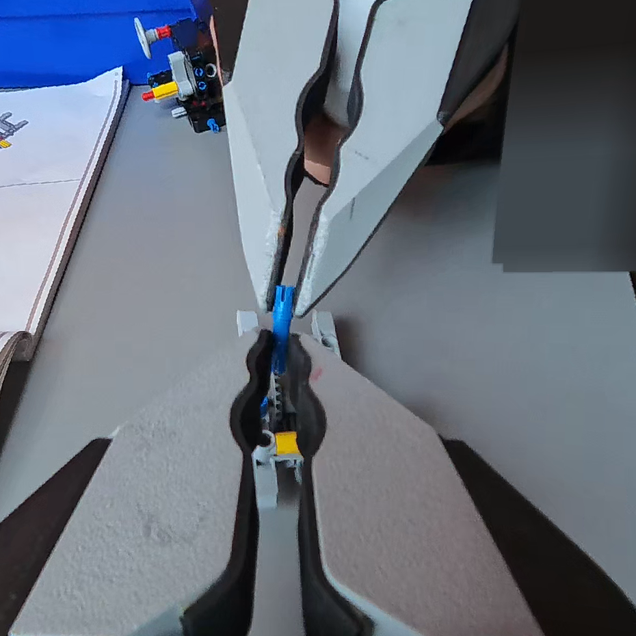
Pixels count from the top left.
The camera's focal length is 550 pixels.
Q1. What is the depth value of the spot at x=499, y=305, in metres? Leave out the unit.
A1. 0.258

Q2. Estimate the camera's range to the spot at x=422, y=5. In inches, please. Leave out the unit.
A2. 6.7

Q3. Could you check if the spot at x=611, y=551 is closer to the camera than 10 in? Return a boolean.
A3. true

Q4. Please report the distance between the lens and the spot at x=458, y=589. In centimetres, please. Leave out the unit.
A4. 6.8

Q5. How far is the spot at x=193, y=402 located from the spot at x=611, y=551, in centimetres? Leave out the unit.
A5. 15.4

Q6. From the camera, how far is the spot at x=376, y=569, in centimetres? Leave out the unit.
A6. 7.0

